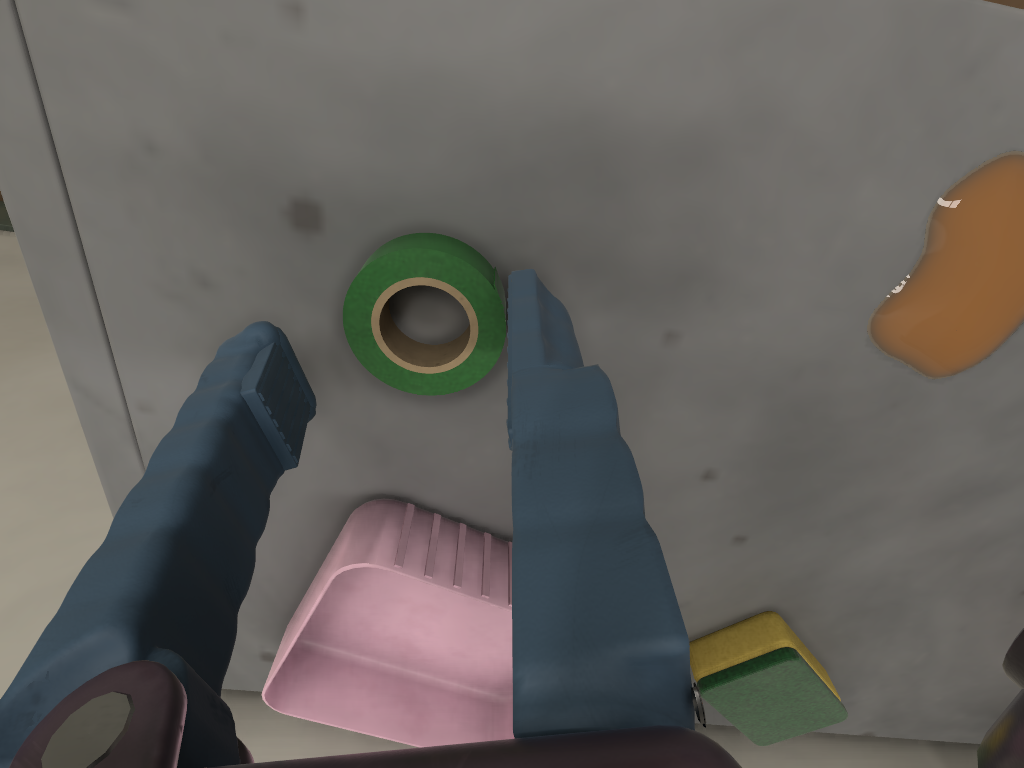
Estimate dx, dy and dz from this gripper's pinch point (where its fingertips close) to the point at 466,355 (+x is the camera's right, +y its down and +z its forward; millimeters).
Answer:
(-19, 13, 14)

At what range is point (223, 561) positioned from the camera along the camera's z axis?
0.12 meters

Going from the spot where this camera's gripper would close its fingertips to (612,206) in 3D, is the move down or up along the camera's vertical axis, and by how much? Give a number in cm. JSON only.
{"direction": "up", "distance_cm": 4.2}

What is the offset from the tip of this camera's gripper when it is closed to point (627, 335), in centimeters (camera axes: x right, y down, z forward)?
(4.8, 0.4, 3.1)

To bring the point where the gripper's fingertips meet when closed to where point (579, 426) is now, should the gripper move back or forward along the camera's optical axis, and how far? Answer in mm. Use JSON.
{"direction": "back", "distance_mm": 90}

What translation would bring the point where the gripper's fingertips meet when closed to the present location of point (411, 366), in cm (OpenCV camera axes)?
(-4.1, 1.8, 1.6)

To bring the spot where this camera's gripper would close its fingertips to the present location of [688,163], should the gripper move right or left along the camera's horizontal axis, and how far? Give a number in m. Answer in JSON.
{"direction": "right", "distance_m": 0.062}

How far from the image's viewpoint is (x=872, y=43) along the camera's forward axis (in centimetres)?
16.8

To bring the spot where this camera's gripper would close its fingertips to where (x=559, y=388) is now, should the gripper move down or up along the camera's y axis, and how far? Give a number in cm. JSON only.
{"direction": "down", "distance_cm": 2.5}

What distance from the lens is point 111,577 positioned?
0.307ft

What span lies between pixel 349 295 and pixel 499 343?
59mm

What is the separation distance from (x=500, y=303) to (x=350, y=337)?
2.35 inches

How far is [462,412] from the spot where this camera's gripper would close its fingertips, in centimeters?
6.9

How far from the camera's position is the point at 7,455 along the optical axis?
53.3cm

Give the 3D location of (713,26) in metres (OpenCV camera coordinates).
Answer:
(0.064, -0.113, 0.165)

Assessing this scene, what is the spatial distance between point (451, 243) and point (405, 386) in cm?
6.1

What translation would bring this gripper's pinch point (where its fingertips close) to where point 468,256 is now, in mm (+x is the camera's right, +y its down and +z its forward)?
(-17, -22, -1)

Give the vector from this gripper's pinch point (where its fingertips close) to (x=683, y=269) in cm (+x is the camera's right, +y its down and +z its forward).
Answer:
(6.7, -2.1, 1.5)

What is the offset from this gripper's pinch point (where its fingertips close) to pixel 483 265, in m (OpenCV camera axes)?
(-0.012, -0.020, 0.004)

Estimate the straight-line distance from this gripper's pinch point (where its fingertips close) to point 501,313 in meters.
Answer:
0.007
